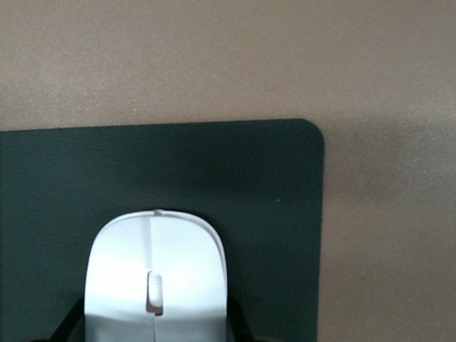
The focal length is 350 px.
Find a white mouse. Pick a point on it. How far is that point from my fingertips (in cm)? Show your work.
Where the fingertips would meet: pixel (157, 328), depth ~ 16.4 cm
White mouse: pixel (155, 291), depth ~ 13.0 cm
Forward = object depth - fingertip depth = 13.0 - 16.4 = -3.4 cm
Right of the fingertips ~ 0.1 cm
Down from the fingertips ~ -2.7 cm
Total distance = sqrt(forward**2 + right**2 + down**2) = sqrt((-3.4)**2 + 0.1**2 + (-2.7)**2) = 4.3 cm
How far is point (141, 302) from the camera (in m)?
0.130
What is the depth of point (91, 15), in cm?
13.7
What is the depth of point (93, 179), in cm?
14.7
